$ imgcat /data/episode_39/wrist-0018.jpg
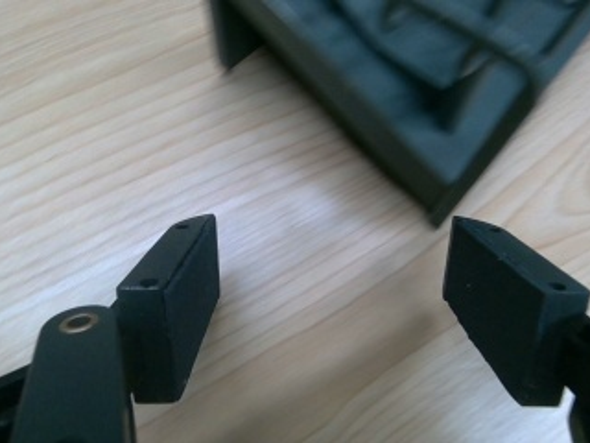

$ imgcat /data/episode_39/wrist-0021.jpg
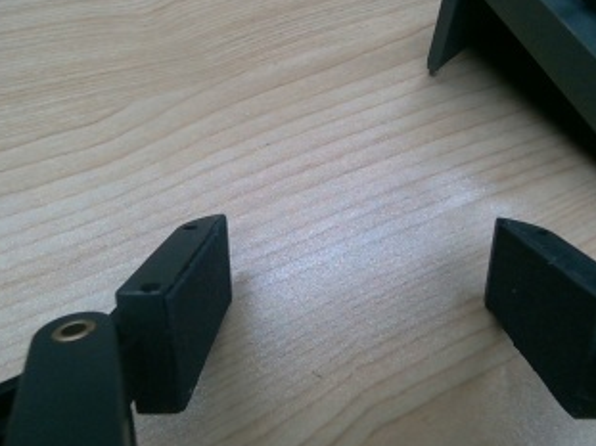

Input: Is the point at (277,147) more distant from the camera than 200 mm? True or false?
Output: false
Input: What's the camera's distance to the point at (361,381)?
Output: Roughly 99 mm from the viewpoint.
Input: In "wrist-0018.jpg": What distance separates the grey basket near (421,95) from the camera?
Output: It's roughly 116 mm from the lens.
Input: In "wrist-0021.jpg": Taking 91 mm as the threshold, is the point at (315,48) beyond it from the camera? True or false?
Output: true
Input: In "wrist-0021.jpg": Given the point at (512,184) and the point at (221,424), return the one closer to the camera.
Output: The point at (221,424), I think.
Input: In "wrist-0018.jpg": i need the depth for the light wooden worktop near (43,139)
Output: Depth: 131 mm.
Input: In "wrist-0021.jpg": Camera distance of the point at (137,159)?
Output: Somewhere near 132 mm.
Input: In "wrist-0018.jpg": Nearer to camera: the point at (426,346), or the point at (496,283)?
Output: The point at (496,283) is the nearer one.
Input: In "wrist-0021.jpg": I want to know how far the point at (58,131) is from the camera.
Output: The point at (58,131) sits about 139 mm away.
